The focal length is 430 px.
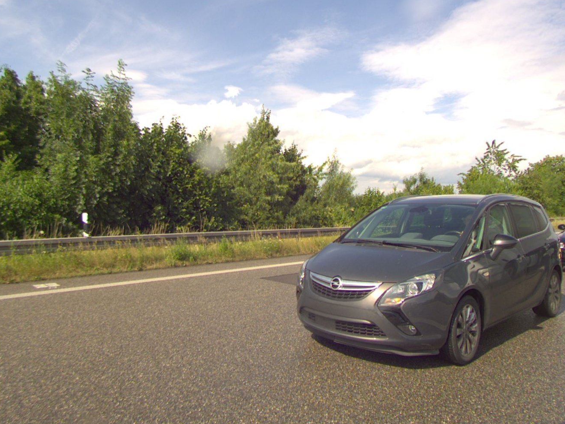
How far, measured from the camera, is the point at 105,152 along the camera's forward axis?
1265 centimetres

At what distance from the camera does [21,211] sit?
11027 mm

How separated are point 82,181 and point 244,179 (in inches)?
281

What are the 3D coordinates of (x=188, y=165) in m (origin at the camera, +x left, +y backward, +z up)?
(3.36, -14.95, 1.60)

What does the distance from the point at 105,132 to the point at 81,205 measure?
233cm

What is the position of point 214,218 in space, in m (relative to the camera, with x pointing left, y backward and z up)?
(2.49, -15.29, -0.21)

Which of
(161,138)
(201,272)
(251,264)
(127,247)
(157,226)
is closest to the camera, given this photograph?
(201,272)

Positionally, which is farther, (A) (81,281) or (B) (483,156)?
(B) (483,156)

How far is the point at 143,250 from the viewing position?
413 inches

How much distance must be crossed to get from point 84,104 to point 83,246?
5244 millimetres

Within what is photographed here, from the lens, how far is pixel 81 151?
499 inches

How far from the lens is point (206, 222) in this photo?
1488cm

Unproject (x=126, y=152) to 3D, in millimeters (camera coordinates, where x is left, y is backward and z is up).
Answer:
(4792, -12773, 1762)

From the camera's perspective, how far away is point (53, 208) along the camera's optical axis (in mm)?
11887

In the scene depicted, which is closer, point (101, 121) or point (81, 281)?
point (81, 281)

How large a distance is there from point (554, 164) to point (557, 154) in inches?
426

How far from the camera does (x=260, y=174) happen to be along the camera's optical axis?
1769cm

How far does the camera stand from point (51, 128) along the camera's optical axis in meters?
12.5

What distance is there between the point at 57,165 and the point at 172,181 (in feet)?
12.2

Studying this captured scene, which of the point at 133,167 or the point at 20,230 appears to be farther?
the point at 133,167

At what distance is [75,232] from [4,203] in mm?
1967

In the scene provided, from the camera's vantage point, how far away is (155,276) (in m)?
8.95

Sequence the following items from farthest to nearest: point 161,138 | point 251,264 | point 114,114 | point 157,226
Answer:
point 161,138
point 157,226
point 114,114
point 251,264
